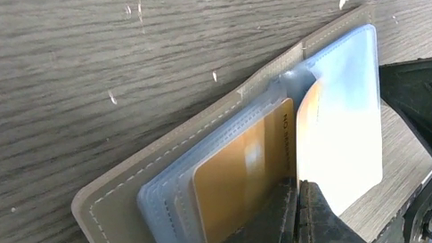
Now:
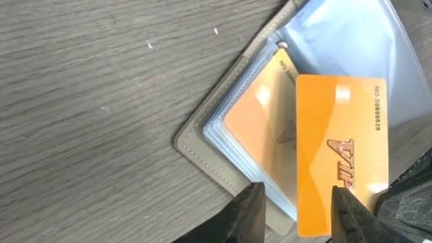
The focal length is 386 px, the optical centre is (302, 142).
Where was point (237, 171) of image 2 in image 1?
out of view
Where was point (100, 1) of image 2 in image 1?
[29, 21]
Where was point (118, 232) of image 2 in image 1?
out of view
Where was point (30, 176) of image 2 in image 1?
out of view
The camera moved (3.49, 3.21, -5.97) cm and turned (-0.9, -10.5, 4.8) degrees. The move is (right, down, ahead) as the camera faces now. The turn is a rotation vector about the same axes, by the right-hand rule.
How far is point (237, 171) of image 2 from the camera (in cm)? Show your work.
Same point in image 1: out of view, so can't triangulate
Depth by eye ≈ 21.5 cm
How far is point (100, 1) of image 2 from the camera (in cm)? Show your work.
Same point in image 1: (29, 21)
Lens distortion: small
Corrected for the turn = (29, 21) rotated by (0.9, 10.5, -4.8) degrees = (115, 45)
Shift in y = 45 - 1 = 44 px
Pixels from centre = 45 - 142 = -97 px
Depth = (focal length * move down - pixels from centre * move ahead) / shift = (386 * 3.21 - (-97) * (-5.97)) / 44 = (1239.06 - 579.09) / 44 = 659.97 / 44 = 15.0 cm
